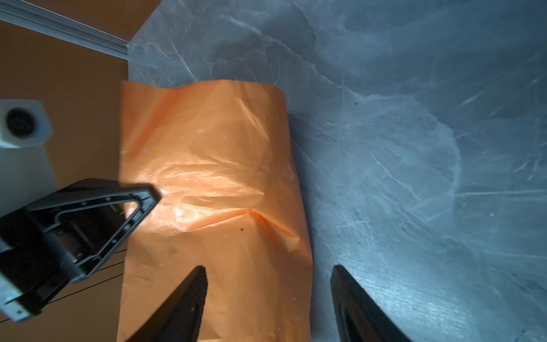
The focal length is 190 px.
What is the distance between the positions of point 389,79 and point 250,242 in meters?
0.178

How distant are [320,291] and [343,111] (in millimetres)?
185

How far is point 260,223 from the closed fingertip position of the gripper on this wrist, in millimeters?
71

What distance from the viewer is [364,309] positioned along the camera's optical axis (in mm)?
65

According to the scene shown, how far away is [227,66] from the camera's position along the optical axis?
11.87 inches

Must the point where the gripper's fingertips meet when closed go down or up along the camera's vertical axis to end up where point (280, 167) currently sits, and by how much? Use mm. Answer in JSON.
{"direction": "up", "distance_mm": 49}

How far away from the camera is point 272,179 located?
16.4 cm

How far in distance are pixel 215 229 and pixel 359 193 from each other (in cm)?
13.8

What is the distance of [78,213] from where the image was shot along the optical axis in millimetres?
154

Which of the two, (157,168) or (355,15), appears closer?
(157,168)

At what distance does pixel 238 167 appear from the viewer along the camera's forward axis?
152 mm

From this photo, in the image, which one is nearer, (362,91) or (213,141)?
(213,141)

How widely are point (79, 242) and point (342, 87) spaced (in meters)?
0.261

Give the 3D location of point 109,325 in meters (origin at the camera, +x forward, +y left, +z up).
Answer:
(0.606, 0.500, -0.476)

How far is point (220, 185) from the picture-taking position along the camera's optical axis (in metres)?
0.155

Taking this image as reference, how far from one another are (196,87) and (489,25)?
211mm

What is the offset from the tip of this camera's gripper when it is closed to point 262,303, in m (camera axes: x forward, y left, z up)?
(0.061, 0.003, -0.054)

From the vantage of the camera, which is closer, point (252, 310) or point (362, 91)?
point (252, 310)

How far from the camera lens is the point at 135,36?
548 mm

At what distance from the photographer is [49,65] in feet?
1.666

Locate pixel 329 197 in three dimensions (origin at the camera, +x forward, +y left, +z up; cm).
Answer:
(20.4, -6.5, -3.2)

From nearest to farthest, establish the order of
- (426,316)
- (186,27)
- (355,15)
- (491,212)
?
1. (491,212)
2. (426,316)
3. (355,15)
4. (186,27)

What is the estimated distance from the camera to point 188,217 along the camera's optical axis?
16.7 centimetres

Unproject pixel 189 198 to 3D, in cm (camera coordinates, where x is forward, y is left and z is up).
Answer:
(16.1, 6.6, -2.6)

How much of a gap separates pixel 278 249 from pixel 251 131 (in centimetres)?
10.1

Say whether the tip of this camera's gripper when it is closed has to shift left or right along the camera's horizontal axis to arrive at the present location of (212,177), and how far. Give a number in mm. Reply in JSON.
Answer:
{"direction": "left", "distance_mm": 43}

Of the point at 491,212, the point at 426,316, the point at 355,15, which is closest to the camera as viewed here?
the point at 491,212
